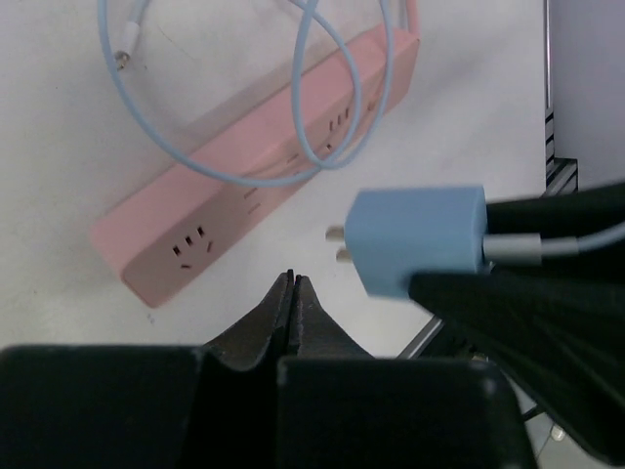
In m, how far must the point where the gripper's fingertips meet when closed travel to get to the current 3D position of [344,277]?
0.14

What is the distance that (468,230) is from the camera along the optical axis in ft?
0.36

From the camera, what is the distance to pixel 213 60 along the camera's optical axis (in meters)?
0.19

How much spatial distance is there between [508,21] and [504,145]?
11.4cm

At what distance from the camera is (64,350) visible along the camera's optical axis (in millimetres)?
34

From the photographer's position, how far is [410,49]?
219mm

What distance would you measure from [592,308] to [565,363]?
2.5cm

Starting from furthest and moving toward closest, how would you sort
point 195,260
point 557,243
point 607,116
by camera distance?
point 607,116 → point 195,260 → point 557,243

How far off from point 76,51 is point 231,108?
71 mm

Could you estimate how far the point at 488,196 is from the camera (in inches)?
15.51

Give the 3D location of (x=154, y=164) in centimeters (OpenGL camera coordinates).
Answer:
(-7.4, 3.4, -18.0)

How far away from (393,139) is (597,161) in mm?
396

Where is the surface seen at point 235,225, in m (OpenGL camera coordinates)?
(-0.035, 0.006, -0.181)

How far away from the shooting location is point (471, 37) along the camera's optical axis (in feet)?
1.04

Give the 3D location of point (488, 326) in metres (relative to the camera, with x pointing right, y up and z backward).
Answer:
(0.055, -0.028, -0.118)

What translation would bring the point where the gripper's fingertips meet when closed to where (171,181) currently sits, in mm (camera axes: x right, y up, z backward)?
(-53, 41, -12)

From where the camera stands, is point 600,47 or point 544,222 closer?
point 544,222

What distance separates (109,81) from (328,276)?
0.17m

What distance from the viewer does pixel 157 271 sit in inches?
6.17

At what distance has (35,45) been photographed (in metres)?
0.14

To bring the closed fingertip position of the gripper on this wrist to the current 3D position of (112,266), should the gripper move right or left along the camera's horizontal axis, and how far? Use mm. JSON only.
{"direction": "left", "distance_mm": 69}

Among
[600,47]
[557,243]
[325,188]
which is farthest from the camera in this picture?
[600,47]

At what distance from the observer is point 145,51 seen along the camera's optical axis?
6.58 inches

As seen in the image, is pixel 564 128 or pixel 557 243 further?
pixel 564 128

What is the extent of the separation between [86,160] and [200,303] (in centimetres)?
9.2

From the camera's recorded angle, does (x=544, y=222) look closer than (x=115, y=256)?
Yes

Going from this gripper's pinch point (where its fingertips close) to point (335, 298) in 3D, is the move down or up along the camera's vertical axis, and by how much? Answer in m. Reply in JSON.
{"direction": "down", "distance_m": 0.027}
